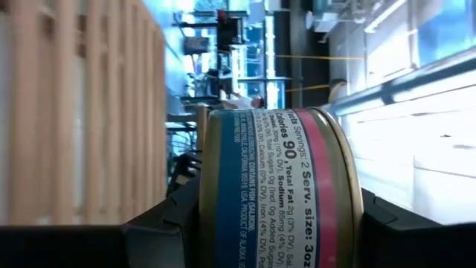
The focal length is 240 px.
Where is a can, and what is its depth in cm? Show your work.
Position in the image: (281, 207)
Edge pixels: (200, 187), (359, 187)
Size in pixels = 359 - 200 = 159 px
Physical size ~ 4.4 cm
Distance = focal length * physical size / size in pixels = 240 * 4.4 / 159 = 6.6 cm
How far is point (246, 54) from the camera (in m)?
4.554
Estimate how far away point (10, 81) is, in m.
0.114
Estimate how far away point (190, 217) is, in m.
0.064
